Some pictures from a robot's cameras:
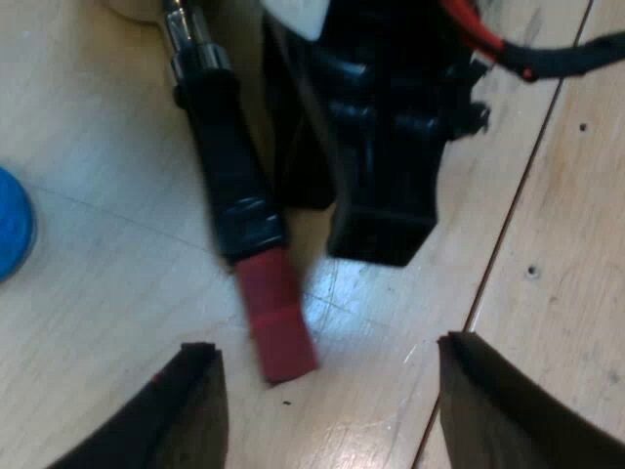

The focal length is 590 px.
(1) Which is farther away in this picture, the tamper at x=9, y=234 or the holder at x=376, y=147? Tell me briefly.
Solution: The tamper.
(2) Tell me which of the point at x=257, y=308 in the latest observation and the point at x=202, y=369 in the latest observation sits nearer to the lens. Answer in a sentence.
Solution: The point at x=202, y=369 in the latest observation is closer to the camera.
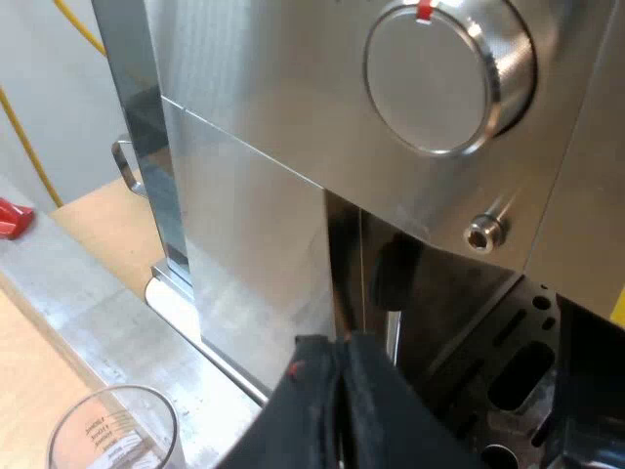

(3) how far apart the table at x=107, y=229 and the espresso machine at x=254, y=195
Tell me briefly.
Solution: My estimate is 11.4 inches.
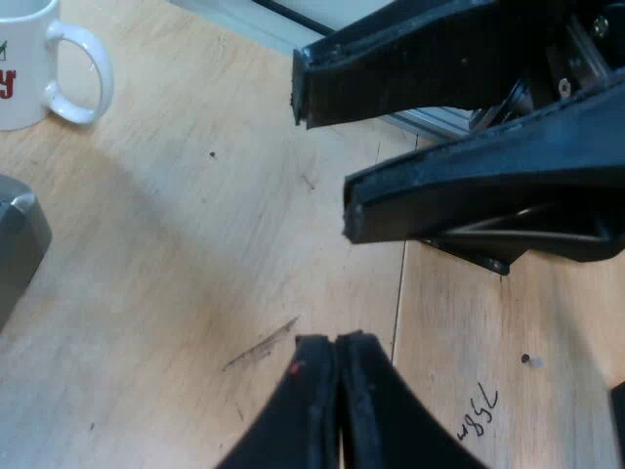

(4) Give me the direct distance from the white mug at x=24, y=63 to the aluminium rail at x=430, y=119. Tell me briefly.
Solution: Roughly 14.6 inches.
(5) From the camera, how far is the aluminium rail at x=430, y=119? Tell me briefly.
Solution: I'd say 23.6 inches.
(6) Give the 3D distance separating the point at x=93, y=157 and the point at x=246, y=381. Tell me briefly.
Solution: Around 7.8 inches.
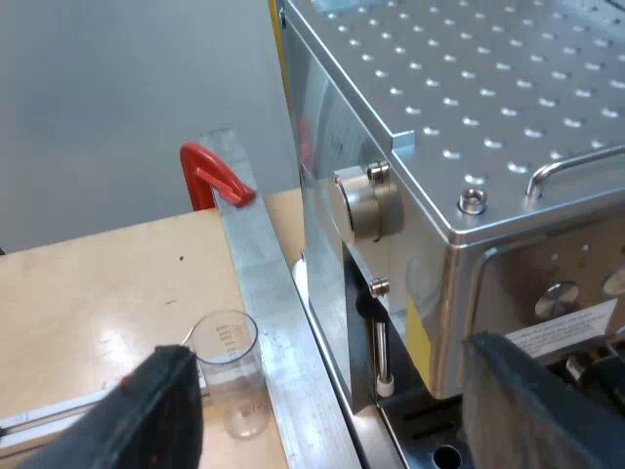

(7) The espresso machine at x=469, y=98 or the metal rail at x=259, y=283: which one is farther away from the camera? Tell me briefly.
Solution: Farther: the metal rail
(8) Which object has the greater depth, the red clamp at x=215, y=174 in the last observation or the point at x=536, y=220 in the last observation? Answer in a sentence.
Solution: The red clamp at x=215, y=174 in the last observation is further away.
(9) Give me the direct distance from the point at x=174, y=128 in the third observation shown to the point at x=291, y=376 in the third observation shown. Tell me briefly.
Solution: Just about 16.3 inches.
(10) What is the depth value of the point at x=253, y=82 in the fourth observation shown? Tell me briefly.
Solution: Close to 43.5 inches.
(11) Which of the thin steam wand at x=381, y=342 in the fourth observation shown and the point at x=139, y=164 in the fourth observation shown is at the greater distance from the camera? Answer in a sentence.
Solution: The point at x=139, y=164 in the fourth observation shown is the more distant one.
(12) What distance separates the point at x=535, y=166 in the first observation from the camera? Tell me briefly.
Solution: Maybe 10.1 inches.
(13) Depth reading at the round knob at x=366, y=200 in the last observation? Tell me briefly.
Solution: Maybe 10.8 inches.
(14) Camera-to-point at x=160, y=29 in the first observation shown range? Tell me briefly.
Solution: I'd estimate 9.5 inches.
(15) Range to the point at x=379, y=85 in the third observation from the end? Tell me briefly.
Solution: Estimated at 5.8 inches.
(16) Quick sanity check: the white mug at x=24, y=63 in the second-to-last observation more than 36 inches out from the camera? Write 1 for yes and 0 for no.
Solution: 0
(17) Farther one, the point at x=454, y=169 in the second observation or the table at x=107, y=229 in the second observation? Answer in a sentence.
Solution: I'd go with the table at x=107, y=229 in the second observation.
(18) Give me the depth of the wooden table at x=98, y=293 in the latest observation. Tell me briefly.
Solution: 25.6 inches or so.
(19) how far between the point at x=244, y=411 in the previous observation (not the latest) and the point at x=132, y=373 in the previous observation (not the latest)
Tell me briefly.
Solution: Roughly 2.8 inches in a straight line.
